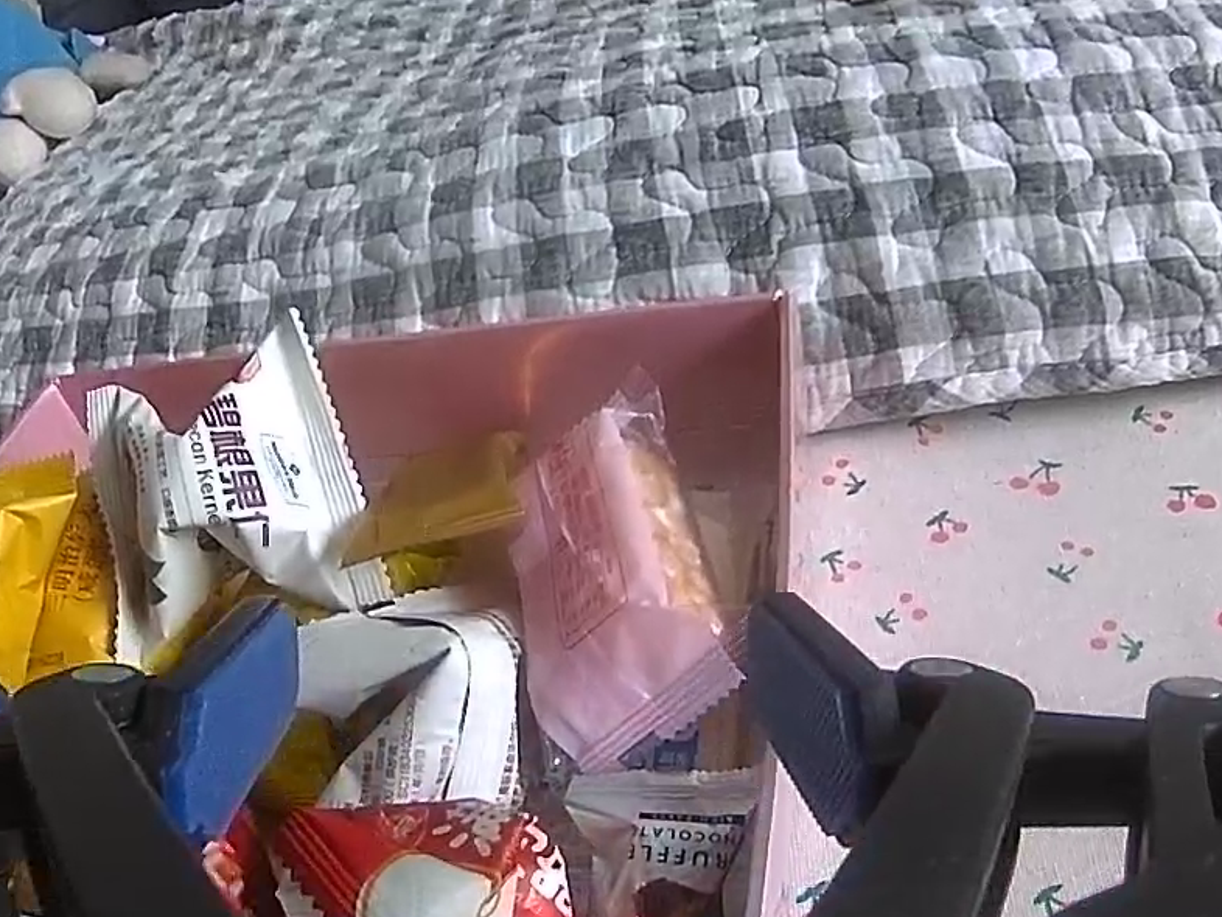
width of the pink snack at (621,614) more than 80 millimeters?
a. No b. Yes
a.
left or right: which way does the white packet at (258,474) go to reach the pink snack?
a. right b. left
a.
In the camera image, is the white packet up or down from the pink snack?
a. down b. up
b.
